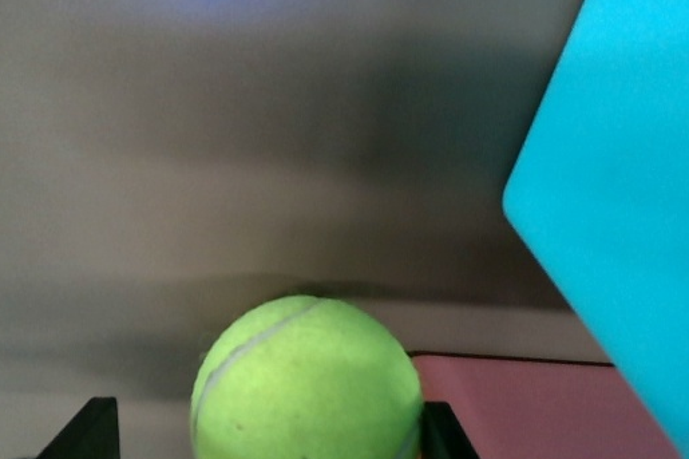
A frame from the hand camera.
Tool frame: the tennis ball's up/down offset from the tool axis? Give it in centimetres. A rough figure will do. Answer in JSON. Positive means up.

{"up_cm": 2}

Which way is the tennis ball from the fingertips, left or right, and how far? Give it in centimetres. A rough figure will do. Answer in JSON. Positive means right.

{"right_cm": 1}

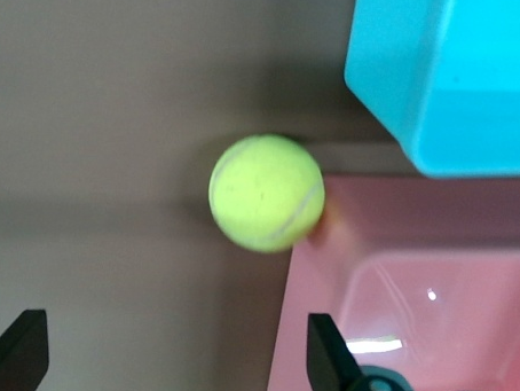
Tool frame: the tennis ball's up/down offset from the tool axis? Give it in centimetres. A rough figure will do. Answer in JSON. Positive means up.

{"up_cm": 3}

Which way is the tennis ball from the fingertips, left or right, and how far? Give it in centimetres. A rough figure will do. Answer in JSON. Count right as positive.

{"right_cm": 4}

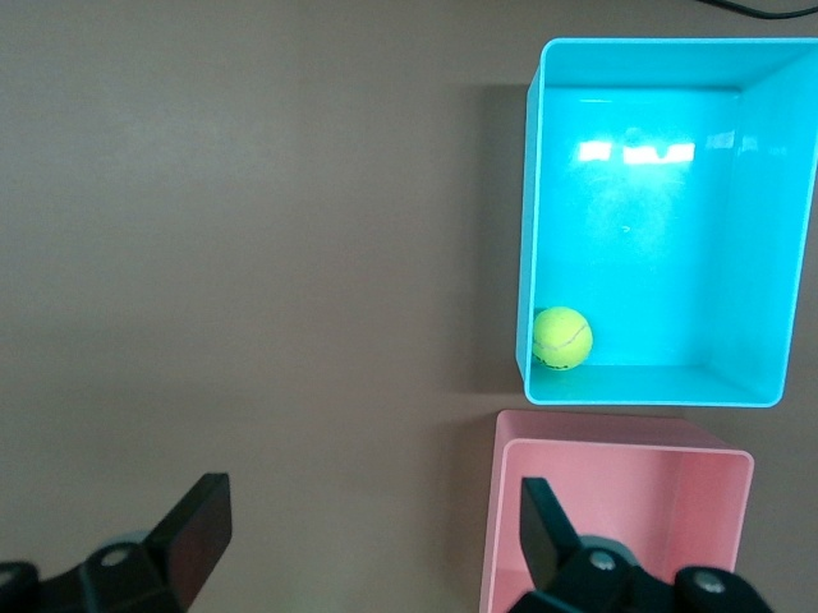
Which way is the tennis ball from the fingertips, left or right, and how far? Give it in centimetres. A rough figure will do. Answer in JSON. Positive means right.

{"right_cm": 17}

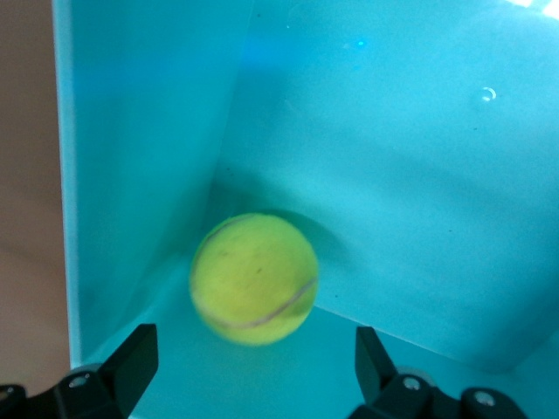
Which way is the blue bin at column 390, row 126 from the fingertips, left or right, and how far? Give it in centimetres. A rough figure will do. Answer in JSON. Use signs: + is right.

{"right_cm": 6}

